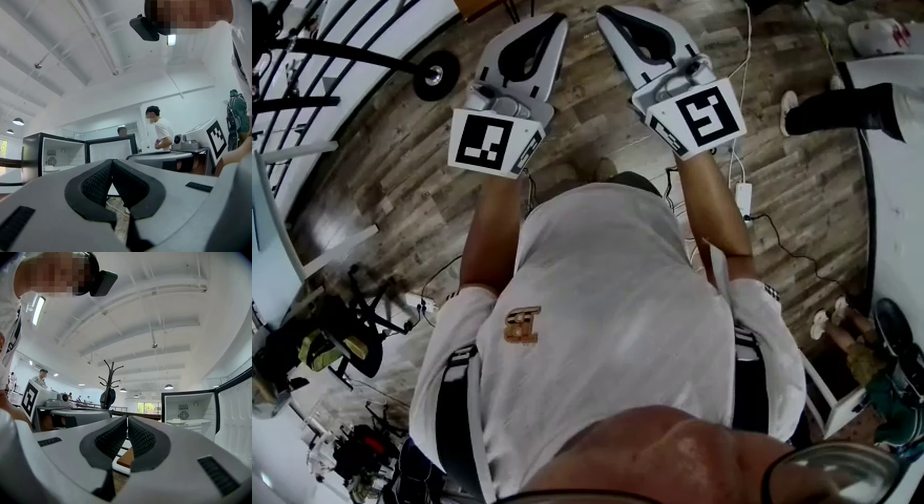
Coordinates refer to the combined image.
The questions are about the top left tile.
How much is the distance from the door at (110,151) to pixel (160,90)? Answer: From the door at (110,151) to pixel (160,90) it is 2.55 meters.
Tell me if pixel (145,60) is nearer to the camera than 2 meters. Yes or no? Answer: no
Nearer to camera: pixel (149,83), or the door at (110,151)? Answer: In the comparison between pixel (149,83) and the door at (110,151), the closer to the camera is the door at (110,151).
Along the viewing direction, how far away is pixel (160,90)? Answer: As far as I can tell, pixel (160,90) is 2.48 meters from the camera.
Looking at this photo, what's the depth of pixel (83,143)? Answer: The estimated depth of pixel (83,143) from the camera is 0.75 meters.
